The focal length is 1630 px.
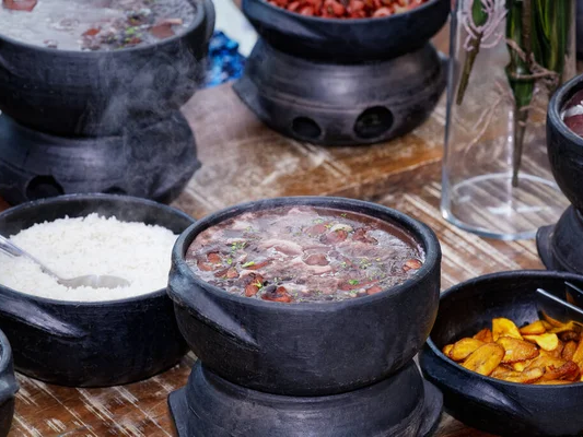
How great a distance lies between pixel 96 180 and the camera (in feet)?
11.6

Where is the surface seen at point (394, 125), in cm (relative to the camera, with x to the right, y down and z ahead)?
(25, -23, 401)

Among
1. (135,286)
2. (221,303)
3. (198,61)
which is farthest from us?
(198,61)

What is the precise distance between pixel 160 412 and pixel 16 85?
2.76ft

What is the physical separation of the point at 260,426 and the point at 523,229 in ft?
4.41

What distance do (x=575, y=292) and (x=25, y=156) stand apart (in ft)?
4.23

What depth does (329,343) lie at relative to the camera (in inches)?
90.5

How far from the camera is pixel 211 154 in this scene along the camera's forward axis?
4.05 metres

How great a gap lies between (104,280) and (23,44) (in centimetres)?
56

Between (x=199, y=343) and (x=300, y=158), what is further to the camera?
(x=300, y=158)

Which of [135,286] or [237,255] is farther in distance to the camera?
[135,286]

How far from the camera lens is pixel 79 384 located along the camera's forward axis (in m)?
2.92

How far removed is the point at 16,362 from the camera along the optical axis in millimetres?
2896

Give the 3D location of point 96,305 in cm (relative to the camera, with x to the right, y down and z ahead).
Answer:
(-33, 15, 277)

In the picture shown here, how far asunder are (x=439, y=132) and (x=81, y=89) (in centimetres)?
116

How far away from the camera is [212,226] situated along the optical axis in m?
2.64

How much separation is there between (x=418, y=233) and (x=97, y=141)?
3.78 feet

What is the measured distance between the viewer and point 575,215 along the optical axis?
3.25 metres

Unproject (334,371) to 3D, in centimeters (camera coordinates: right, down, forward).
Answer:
(6, 22, 234)

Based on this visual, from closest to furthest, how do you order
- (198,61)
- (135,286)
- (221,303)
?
(221,303) < (135,286) < (198,61)

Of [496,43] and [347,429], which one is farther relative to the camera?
[496,43]

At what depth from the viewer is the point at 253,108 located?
4.13 meters

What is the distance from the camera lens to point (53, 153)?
353 centimetres
